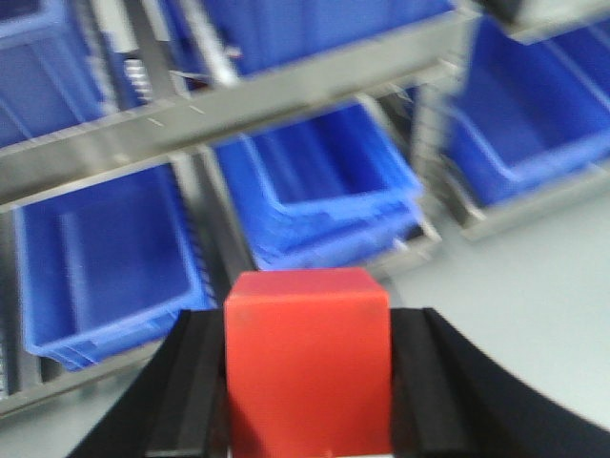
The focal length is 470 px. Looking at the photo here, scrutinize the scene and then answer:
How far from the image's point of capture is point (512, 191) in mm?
1057

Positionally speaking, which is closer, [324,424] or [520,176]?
[324,424]

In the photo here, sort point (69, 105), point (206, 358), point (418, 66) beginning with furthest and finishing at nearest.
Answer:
1. point (418, 66)
2. point (69, 105)
3. point (206, 358)

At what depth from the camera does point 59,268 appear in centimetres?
106.7

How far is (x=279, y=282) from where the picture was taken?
109 mm

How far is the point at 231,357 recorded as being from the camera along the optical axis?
100mm

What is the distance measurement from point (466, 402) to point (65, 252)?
118.8 centimetres

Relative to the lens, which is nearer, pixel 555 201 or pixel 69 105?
pixel 69 105

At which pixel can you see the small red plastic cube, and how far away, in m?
(307, 373), 0.102 m

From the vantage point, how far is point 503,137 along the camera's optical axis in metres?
1.23

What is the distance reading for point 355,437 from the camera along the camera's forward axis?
0.11m

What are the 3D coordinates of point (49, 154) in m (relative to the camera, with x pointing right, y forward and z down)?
(-0.337, 0.626, -0.078)

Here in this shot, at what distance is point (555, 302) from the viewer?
1.16 m

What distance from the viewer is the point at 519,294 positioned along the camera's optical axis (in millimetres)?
1191

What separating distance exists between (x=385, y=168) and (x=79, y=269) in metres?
0.73

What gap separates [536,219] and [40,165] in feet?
4.02

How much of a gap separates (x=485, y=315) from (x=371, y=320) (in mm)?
1172

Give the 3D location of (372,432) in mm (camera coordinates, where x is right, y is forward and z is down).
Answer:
(15, 108, 50)
